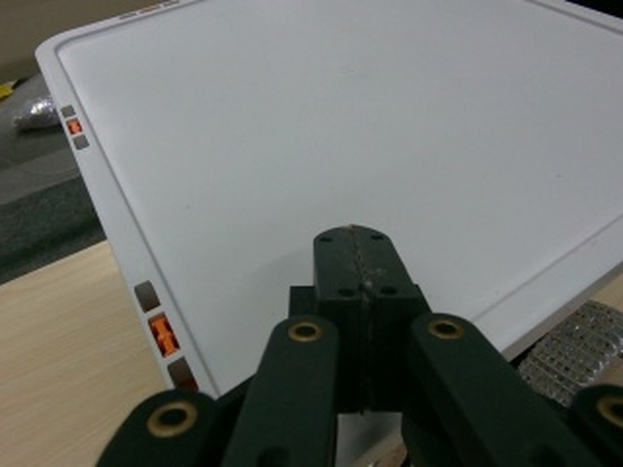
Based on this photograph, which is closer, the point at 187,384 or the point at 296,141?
the point at 187,384

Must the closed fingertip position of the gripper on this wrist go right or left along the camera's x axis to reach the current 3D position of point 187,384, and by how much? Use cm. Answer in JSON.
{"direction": "left", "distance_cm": 3.6}

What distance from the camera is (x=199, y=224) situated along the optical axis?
126 millimetres

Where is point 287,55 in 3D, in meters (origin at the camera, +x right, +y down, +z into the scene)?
(-0.012, -0.088, 0.208)

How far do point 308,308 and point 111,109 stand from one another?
15.0cm

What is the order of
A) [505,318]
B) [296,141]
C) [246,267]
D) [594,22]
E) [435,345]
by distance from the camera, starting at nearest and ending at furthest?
[435,345] → [505,318] → [246,267] → [296,141] → [594,22]

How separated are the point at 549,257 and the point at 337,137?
90 millimetres

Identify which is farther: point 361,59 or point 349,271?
point 361,59

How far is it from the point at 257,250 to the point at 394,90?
10.6 cm

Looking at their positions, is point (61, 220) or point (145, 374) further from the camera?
point (61, 220)

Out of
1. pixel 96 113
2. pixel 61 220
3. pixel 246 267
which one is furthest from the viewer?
pixel 61 220

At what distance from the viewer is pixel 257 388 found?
5.8 cm

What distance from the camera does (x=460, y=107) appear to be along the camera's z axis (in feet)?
0.553

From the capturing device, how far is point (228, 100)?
184mm

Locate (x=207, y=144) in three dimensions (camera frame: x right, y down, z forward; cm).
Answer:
(-4.0, -3.4, 16.5)

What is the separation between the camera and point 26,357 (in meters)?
0.290

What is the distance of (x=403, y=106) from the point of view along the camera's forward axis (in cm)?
17.3

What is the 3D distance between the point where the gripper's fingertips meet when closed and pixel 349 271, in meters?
0.030

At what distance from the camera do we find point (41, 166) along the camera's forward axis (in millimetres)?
1477

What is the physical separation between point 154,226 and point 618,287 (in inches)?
12.09

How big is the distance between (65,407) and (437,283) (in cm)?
26.7

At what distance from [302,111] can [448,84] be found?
6.4cm

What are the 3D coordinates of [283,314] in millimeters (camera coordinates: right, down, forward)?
(-6, 19, 97)

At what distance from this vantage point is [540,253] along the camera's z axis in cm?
10.0

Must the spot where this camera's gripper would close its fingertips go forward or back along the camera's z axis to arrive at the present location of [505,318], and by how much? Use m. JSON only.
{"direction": "back", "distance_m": 0.026}

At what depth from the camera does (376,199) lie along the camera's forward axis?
130mm

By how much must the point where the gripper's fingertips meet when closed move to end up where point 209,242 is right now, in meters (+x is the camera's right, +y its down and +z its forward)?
(-0.039, -0.005, 0.005)
